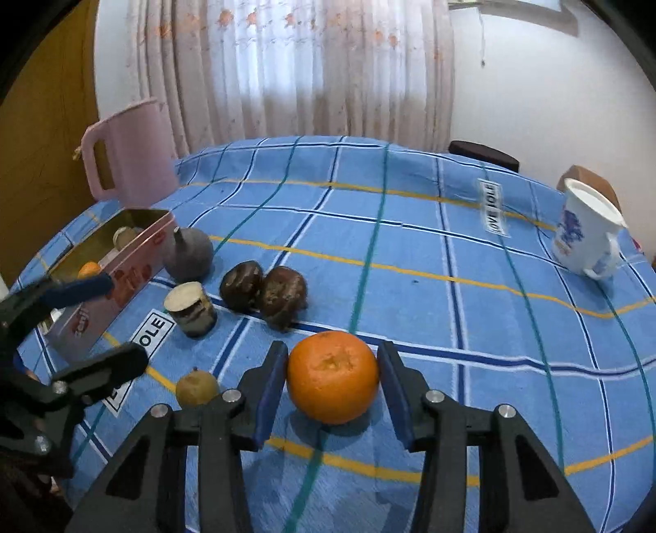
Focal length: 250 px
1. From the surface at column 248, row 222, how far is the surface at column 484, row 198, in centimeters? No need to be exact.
31 cm
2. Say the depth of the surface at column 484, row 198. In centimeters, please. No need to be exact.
28 cm
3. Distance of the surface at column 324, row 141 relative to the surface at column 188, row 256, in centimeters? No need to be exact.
29 cm
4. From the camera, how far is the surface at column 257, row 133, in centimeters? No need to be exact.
102 cm
